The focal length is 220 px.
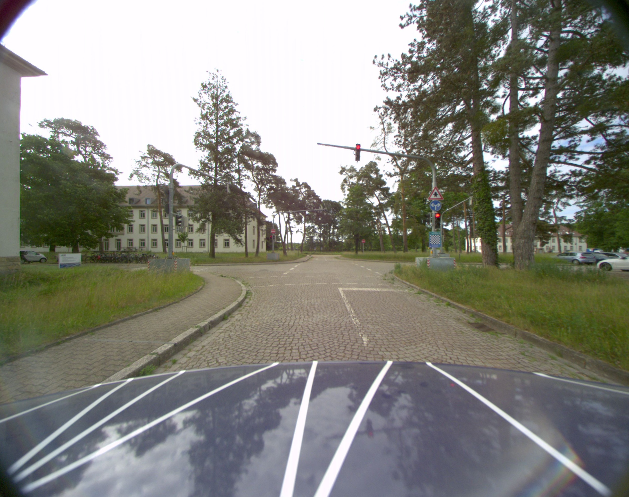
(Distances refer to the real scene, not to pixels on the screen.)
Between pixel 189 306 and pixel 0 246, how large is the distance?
14455 millimetres

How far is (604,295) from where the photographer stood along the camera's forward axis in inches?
254

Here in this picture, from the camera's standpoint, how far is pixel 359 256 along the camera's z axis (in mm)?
39863

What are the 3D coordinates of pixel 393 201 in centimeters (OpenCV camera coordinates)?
(1415, -906, 4016)

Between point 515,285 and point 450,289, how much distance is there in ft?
9.82

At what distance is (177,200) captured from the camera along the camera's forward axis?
4385 cm

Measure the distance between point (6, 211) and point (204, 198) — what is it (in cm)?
1438

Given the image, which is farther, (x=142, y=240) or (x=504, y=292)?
(x=142, y=240)

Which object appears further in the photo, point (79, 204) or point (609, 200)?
point (79, 204)

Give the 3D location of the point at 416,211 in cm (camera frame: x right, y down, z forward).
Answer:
(1420, -557, 3104)

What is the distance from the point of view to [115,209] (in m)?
25.3

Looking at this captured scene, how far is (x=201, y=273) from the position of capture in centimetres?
1591

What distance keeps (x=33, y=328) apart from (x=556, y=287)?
1344cm

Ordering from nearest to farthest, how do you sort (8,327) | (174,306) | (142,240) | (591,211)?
(8,327) < (174,306) < (142,240) < (591,211)

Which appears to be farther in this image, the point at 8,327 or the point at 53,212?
the point at 53,212

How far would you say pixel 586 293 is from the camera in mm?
6109

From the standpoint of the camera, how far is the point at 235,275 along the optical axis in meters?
15.0

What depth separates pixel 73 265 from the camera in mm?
15378

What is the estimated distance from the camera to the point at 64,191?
840 inches

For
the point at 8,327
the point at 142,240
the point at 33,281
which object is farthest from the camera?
the point at 142,240

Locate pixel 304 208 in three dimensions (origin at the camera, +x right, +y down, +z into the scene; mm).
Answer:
(-1711, -6488, 33963)

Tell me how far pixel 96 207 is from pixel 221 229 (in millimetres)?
12897

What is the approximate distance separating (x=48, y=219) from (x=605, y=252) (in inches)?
5041
